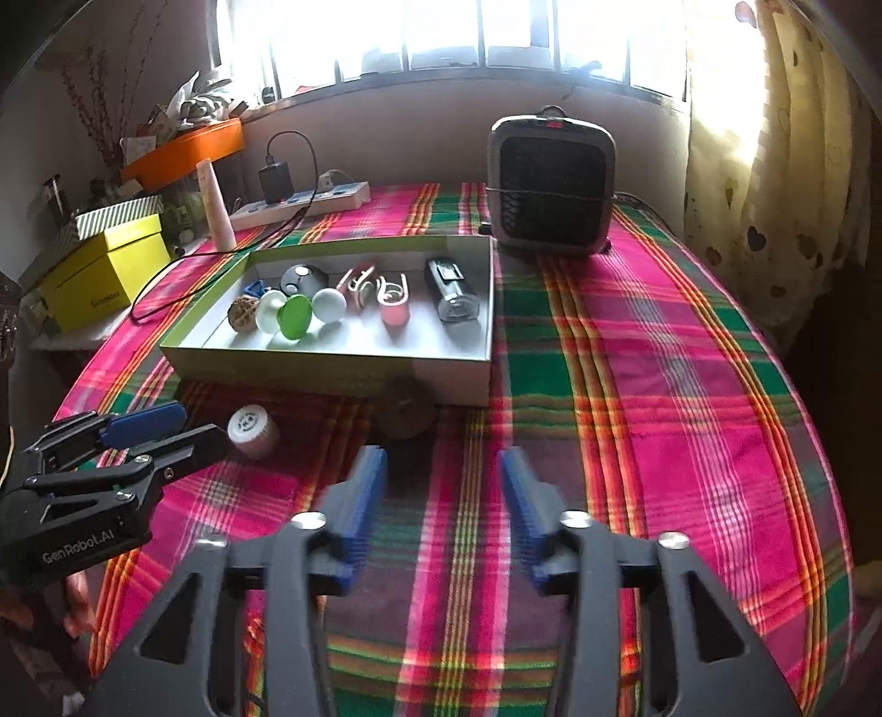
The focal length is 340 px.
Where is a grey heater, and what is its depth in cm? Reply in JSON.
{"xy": [552, 185], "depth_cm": 25.2}
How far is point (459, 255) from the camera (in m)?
0.27
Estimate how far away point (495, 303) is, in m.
0.25
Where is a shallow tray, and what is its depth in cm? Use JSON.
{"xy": [342, 367], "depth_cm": 17.7}
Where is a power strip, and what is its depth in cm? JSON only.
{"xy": [301, 202], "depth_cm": 44.6}
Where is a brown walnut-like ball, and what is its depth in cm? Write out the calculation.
Pixel: (405, 408)
Edge pixels: (374, 411), (436, 406)
Span in pixels = √((436 - 374)² + (411 - 406)²) = 62 px
Actual span ≈ 3.2 cm
Distance from the camera = focal length × actual span / span in pixels = 340 × 3.2 / 62 = 17.5 cm
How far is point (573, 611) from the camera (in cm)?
4.9
